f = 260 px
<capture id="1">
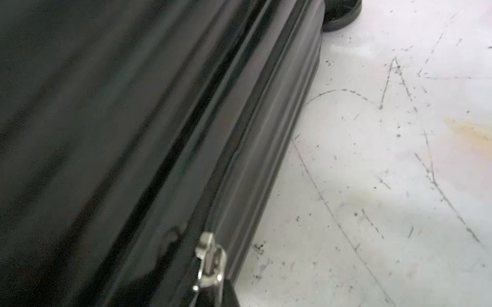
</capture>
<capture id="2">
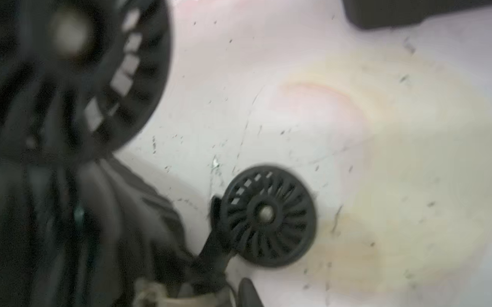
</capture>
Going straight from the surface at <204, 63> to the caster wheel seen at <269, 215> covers 164 mm.
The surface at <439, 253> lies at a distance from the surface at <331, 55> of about 132 mm.
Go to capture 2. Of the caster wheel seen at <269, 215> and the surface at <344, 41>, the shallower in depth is the caster wheel seen at <269, 215>.
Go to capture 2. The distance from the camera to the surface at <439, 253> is 142 mm.
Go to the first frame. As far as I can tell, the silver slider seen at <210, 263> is 87 mm from the camera.
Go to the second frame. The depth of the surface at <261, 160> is 196 mm.
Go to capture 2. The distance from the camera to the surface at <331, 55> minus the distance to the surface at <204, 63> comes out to -55 mm.
